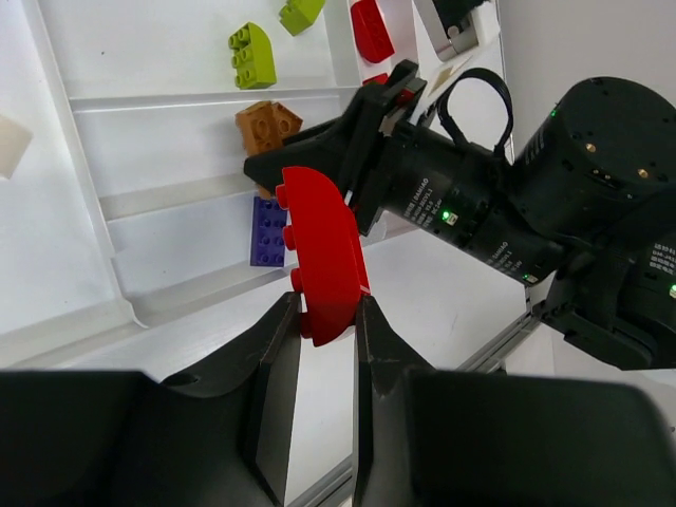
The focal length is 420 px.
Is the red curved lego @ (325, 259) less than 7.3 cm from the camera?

no

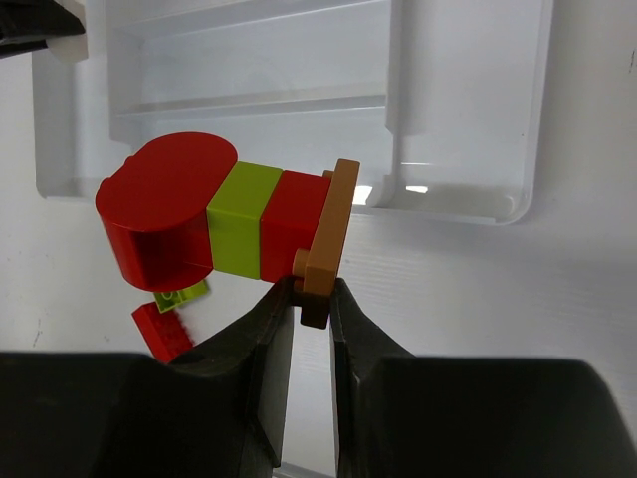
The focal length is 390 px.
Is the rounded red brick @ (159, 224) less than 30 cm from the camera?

yes

